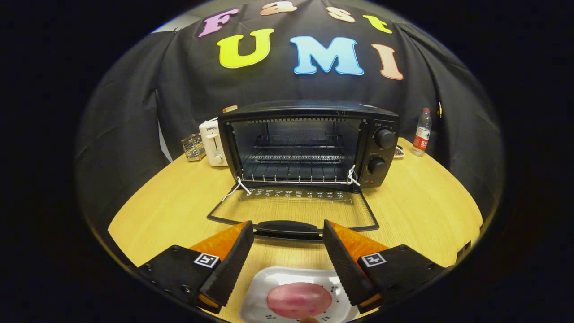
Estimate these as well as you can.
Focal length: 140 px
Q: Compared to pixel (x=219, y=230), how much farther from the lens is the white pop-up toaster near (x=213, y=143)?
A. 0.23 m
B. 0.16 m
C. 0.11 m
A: B
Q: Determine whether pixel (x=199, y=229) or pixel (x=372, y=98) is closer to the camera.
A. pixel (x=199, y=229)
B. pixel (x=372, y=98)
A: A
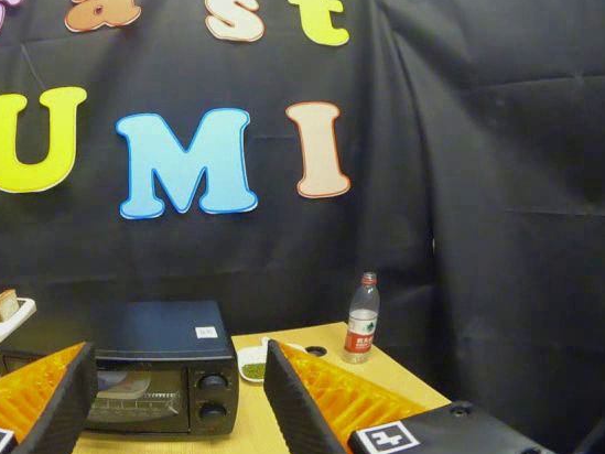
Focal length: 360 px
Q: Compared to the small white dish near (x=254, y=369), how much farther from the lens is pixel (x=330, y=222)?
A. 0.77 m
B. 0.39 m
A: B
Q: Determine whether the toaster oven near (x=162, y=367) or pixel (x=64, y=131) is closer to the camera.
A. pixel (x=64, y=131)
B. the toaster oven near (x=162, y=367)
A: B
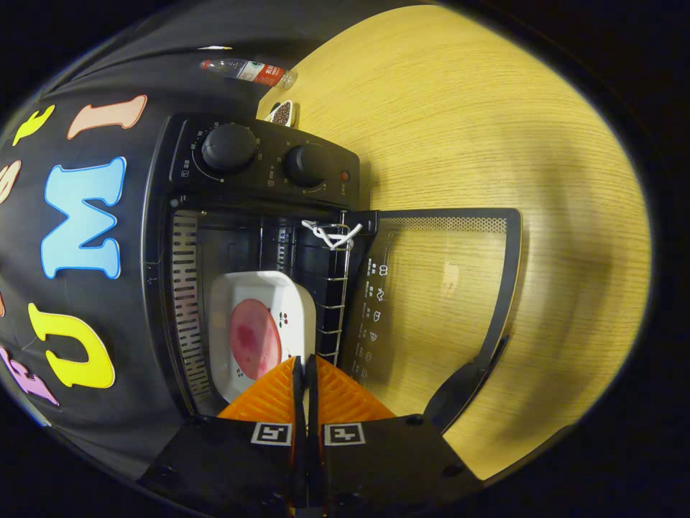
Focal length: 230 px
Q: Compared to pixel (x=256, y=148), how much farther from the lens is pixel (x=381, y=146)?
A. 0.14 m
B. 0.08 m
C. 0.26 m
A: B
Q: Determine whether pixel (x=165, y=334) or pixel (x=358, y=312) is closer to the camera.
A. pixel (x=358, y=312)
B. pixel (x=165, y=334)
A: B
